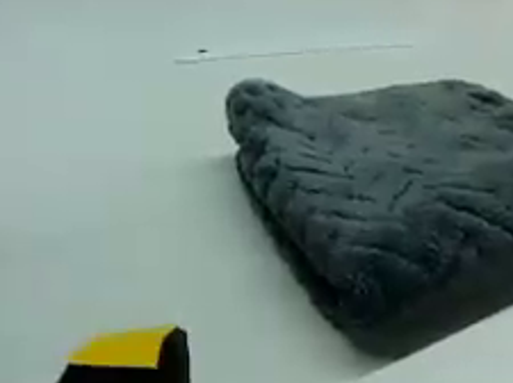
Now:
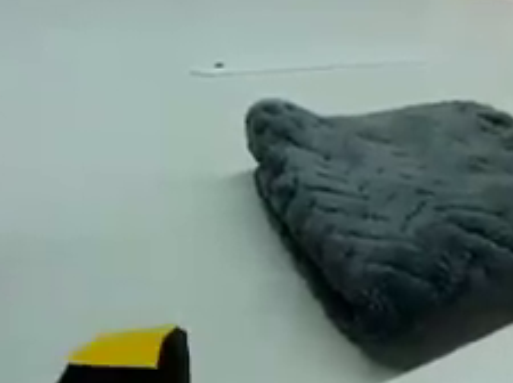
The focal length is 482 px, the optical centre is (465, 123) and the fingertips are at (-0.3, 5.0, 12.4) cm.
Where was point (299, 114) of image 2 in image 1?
[282, 94]
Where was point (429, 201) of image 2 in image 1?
[417, 180]
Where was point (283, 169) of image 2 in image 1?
[265, 150]
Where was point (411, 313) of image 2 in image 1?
[399, 296]
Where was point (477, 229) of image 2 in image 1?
[467, 207]
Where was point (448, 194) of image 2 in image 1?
[437, 173]
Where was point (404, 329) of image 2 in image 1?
[391, 313]
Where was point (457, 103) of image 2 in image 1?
[444, 82]
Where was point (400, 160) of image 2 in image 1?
[386, 139]
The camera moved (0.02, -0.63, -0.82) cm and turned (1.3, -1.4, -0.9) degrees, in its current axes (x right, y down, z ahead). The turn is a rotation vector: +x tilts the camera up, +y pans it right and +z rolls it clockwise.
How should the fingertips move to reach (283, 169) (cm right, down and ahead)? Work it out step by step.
In image 1: (265, 150)
Lens distortion: too large to triangulate
Depth: about 24.5 cm
Right of the camera: about -9.8 cm
Down from the camera: about 2.5 cm
From the fingertips = (right, down, depth) - fingertips = (-9.8, 2.5, 24.5) - (-0.3, 5.0, 12.4) = (-9.5, -2.5, 12.1) cm
Between the fingers? no
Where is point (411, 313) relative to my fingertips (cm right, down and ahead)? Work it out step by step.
In image 1: (399, 296)
Lens distortion: too large to triangulate
Depth: about 19.3 cm
Right of the camera: about -2.3 cm
Down from the camera: about 8.1 cm
From the fingertips = (right, down, depth) - fingertips = (-2.3, 8.1, 19.3) - (-0.3, 5.0, 12.4) = (-2.0, 3.1, 6.9) cm
Between the fingers? no
